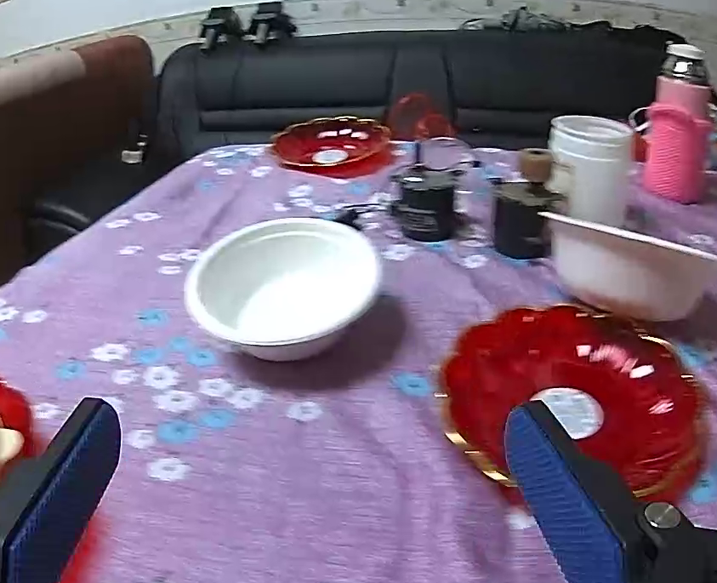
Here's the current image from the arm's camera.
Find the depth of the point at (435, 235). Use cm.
49

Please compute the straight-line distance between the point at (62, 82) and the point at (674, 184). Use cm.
160

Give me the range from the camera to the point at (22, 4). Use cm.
173

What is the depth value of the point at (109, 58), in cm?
153

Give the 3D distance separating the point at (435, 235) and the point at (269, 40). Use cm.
139

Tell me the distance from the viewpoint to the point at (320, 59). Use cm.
149

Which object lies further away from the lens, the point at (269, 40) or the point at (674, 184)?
point at (269, 40)

